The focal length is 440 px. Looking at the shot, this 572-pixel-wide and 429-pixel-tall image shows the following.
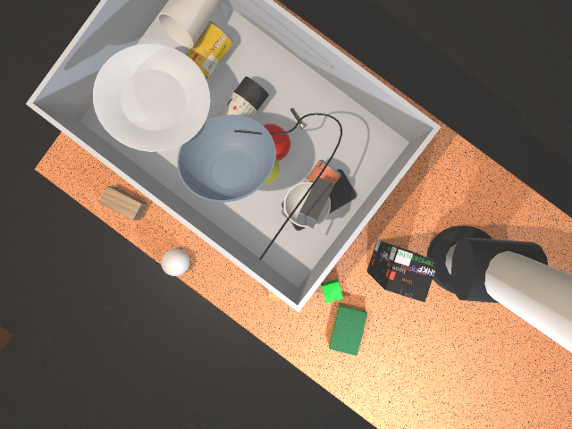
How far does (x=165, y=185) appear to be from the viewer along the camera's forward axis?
0.938 m

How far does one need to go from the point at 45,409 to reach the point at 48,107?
61.98 inches

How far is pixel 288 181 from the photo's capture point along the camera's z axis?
0.929 m

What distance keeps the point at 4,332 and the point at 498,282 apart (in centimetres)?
194.4

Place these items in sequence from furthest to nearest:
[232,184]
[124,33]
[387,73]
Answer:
[387,73], [124,33], [232,184]

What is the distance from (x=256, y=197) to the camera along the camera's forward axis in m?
0.932

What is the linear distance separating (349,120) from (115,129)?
45.6 centimetres

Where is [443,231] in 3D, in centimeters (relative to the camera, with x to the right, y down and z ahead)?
(32.5, 3.4, 91.2)

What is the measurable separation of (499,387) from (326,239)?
0.475 meters

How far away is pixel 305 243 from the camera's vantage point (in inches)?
36.62

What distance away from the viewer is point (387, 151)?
0.921 meters

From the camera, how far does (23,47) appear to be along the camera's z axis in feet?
6.056

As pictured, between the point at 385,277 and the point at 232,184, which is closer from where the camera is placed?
the point at 385,277

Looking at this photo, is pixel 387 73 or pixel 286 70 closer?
pixel 286 70

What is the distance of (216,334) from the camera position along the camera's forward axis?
184.0 cm

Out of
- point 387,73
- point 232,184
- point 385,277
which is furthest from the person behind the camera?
point 387,73

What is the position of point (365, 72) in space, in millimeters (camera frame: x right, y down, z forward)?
(135, -241, 755)

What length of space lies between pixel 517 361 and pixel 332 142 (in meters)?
0.599

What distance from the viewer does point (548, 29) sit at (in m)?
1.774

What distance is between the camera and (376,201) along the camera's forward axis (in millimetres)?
765

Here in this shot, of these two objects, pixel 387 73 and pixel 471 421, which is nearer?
pixel 471 421

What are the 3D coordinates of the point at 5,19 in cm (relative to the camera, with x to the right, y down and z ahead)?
(-116.8, -81.4, 184.6)

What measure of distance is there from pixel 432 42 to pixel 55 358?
203.4 cm
